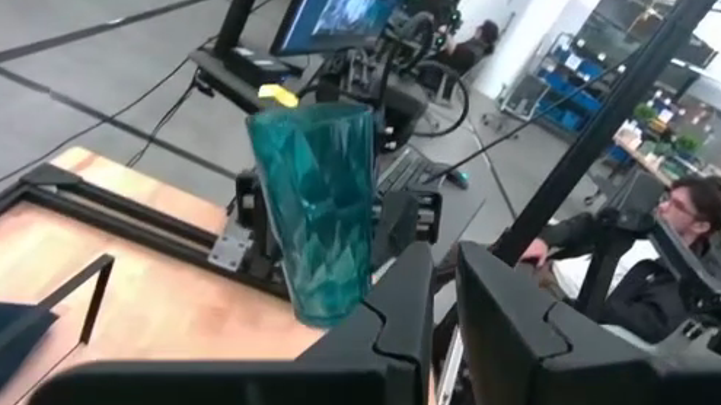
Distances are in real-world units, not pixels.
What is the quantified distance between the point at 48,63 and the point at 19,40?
0.872ft

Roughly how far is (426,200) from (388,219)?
0.05 metres

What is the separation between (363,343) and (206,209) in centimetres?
92.4

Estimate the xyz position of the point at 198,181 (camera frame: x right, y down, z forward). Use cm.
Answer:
(-85.3, -11.5, 258.9)

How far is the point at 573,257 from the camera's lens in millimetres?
2024

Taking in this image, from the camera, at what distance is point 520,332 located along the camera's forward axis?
64mm

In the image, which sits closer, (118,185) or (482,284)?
(482,284)

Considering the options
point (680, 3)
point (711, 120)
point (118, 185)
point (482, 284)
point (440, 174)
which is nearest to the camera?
point (482, 284)

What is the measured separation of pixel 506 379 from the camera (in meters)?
0.07

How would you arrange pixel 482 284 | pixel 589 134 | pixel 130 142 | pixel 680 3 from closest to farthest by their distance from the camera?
pixel 482 284 → pixel 680 3 → pixel 589 134 → pixel 130 142

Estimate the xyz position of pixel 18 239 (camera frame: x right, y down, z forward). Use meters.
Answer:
(-0.474, 0.051, 0.697)

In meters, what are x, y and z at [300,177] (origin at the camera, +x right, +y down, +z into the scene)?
(-0.039, -0.017, 0.318)

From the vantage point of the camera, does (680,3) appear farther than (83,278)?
Yes

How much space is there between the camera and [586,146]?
2.306 feet

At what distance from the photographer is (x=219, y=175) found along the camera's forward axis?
2705 mm

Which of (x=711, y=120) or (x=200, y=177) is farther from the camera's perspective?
(x=711, y=120)

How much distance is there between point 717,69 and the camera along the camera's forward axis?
14.976ft

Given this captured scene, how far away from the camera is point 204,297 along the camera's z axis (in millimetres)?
768

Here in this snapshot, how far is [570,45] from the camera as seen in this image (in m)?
5.13

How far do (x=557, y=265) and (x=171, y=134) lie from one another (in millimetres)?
2228

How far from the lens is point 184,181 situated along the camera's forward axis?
8.308 feet

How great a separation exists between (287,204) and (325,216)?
2.7 cm

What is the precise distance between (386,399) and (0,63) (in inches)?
130.25
